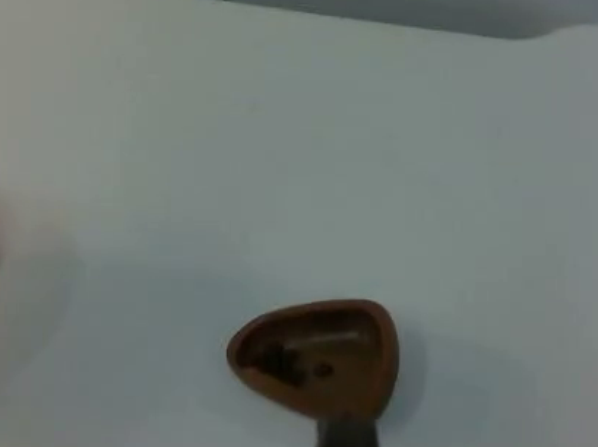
Operator: So how far away from us is the surface at (63, 203) in this picture?
Robot: 59.3 centimeters.
Operator: What distance is the surface at (316, 114) from the camera at?
Robot: 63.1 centimeters.
Operator: depth from camera for the surface at (127, 105)
Robot: 64.8 centimeters.
Operator: For this image, determine the depth of the surface at (82, 165).
Robot: 61.3 centimeters.
